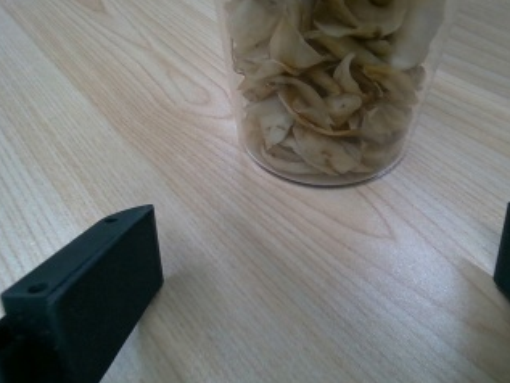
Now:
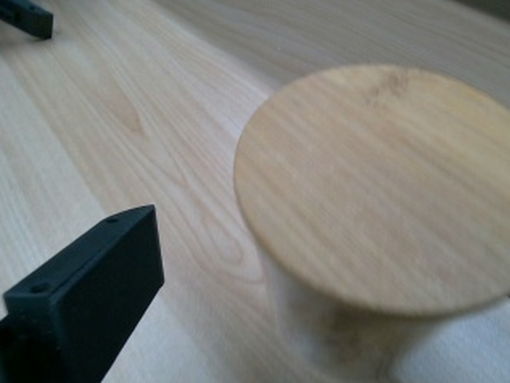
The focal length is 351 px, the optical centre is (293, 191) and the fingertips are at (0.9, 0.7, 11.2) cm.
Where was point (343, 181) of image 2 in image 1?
out of view
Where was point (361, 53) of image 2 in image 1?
out of view
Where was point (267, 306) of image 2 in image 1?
[236, 136]
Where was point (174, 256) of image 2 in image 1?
[134, 101]
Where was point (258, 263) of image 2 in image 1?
[226, 102]
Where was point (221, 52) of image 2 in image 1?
out of view
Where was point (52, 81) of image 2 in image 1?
out of view
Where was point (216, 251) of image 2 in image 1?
[181, 96]
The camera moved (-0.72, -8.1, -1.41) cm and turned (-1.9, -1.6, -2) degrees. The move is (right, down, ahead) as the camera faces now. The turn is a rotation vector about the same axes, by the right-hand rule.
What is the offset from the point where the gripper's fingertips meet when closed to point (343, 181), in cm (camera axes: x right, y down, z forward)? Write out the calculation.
Same point in image 1: out of view, so can't triangulate
Depth ~ 8.9 cm
Right of the camera = (x - centre x) * depth / focal length = (343 - 293) * 8.9 / 351 = 1.3 cm
Down from the camera = (y - centre y) * depth / focal length = (181 - 191) * 8.9 / 351 = -0.3 cm
From the fingertips = (right, down, depth) - fingertips = (1.3, -0.3, 8.9) - (0.9, 0.7, 11.2) = (0.4, -1.0, -2.3) cm
Is that point where the fingertips would close? maybe
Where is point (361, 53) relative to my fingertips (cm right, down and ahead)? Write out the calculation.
Same point in image 1: out of view, so can't triangulate
Depth ~ 27.3 cm
Right of the camera = (x - centre x) * depth / focal length = (361 - 293) * 27.3 / 351 = 5.3 cm
Down from the camera = (y - centre y) * depth / focal length = (53 - 191) * 27.3 / 351 = -10.7 cm
From the fingertips = (right, down, depth) - fingertips = (5.3, -10.7, 27.3) - (0.9, 0.7, 11.2) = (4.4, -11.4, 16.1) cm
Is that point where the fingertips would close? no
